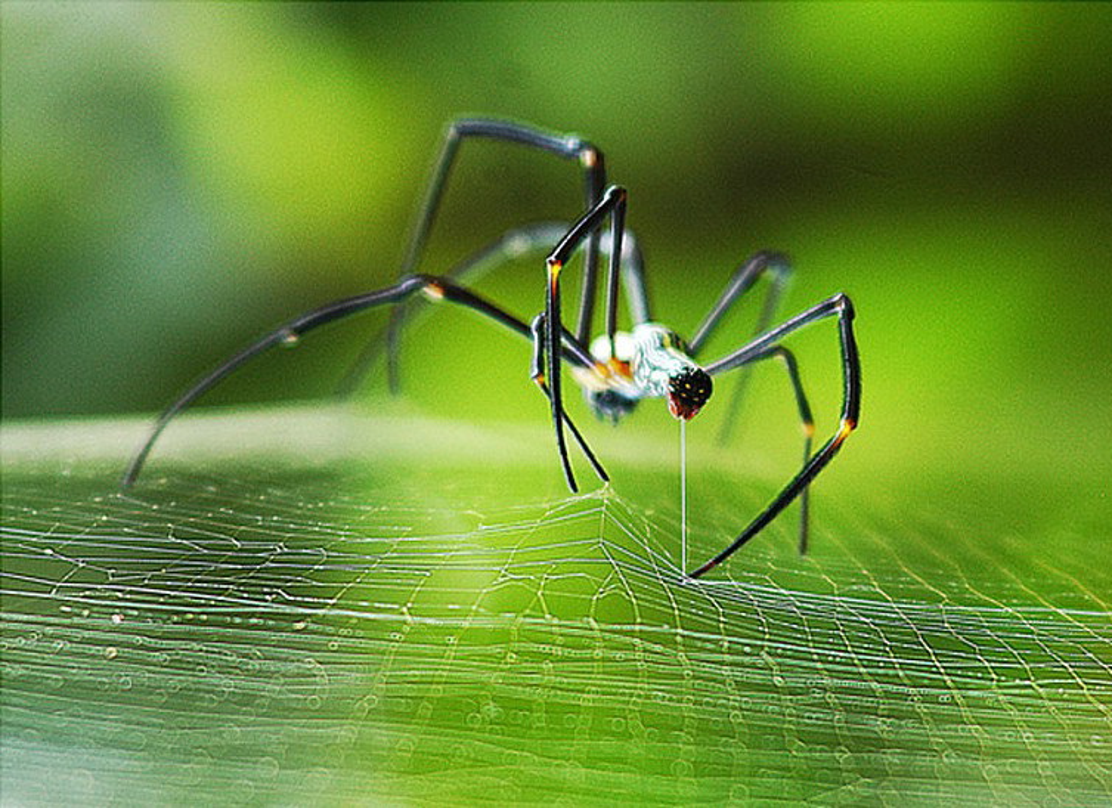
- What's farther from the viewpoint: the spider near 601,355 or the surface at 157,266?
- the surface at 157,266
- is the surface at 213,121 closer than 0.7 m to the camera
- yes
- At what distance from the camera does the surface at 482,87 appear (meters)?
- 0.296 m
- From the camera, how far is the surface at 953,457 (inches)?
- 9.2 in
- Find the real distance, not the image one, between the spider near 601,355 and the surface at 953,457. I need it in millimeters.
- 58 mm
